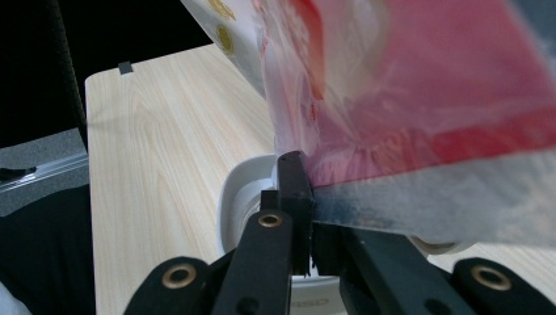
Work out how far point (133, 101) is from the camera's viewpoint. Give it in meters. 0.42 m
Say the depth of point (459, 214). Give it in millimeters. 47 mm
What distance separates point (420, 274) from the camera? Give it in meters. 0.06 m
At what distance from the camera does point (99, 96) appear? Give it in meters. 0.43 m
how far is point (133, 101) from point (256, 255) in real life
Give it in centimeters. 42 cm
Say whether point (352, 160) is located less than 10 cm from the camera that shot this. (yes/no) Yes
